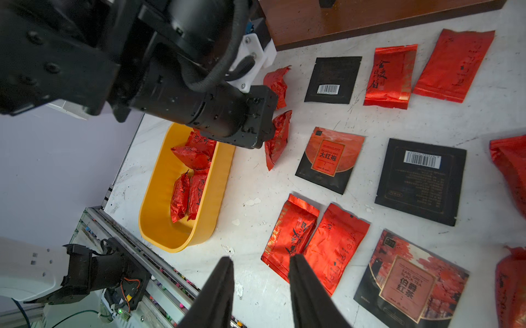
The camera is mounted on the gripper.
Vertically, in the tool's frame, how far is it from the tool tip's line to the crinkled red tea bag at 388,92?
5.1 centimetres up relative to the gripper axis.
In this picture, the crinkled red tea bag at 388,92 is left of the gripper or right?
For the crinkled red tea bag at 388,92, it's right.
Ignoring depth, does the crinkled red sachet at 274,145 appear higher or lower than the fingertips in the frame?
The crinkled red sachet at 274,145 is higher in the frame.
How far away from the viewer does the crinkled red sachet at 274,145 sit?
It's roughly 31.5 centimetres from the lens.
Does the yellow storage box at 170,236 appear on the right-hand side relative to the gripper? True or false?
false
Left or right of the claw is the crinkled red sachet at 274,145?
Right, judging by the image.
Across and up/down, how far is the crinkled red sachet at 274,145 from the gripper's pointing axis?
The alignment correction needed for the crinkled red sachet at 274,145 in the gripper's frame is 2.3 centimetres right and 3.1 centimetres down.
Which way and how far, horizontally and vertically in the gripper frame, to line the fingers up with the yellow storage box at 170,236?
The alignment correction needed for the yellow storage box at 170,236 in the gripper's own frame is 18.0 centimetres left and 20.4 centimetres down.
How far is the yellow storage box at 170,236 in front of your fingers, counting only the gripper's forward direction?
Roughly 20.2 centimetres.
